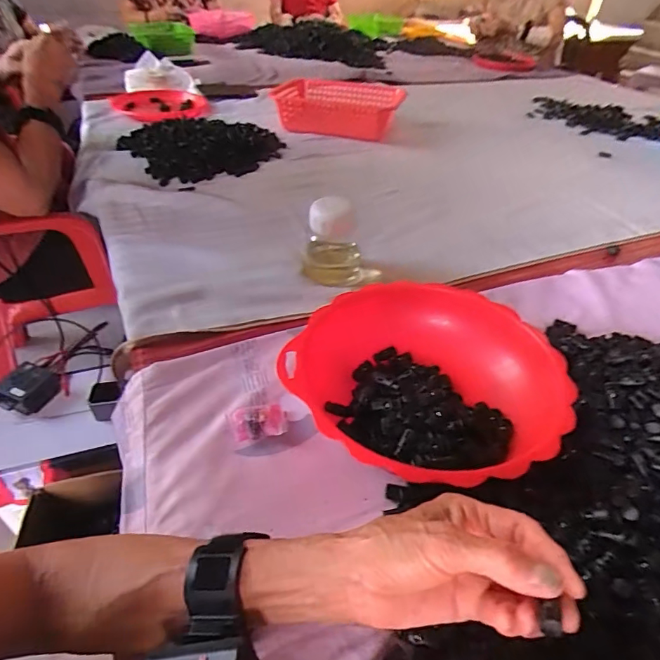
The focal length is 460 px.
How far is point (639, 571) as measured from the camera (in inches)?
12.11

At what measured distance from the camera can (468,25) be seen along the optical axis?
6.296 ft

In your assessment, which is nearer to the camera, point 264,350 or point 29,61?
point 264,350

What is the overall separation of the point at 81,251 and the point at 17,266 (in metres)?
0.105

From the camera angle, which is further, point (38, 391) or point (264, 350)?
point (38, 391)

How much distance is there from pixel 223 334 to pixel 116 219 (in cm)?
38.2

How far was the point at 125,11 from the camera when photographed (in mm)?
1990

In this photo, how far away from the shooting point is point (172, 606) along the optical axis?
0.975 feet

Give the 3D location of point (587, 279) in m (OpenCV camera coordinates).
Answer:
(0.355, -0.070, 0.640)

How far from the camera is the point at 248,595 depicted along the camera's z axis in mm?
286

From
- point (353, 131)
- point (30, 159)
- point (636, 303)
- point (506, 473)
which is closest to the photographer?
point (506, 473)

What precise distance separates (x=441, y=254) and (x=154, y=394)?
47.0cm

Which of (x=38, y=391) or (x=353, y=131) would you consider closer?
(x=38, y=391)

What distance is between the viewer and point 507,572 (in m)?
0.244

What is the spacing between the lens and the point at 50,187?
0.821 metres

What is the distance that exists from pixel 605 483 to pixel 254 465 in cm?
29.4

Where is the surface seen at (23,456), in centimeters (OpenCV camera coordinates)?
(-54.5, 22.5, 82.4)

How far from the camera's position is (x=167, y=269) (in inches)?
25.33

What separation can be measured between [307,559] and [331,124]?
1.035 metres

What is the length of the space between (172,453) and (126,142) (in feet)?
2.481

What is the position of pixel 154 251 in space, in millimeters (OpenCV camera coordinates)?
(-256, -114, 677)

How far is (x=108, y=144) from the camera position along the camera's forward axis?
96.2cm

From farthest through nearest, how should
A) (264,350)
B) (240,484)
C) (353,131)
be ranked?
(353,131) > (264,350) > (240,484)
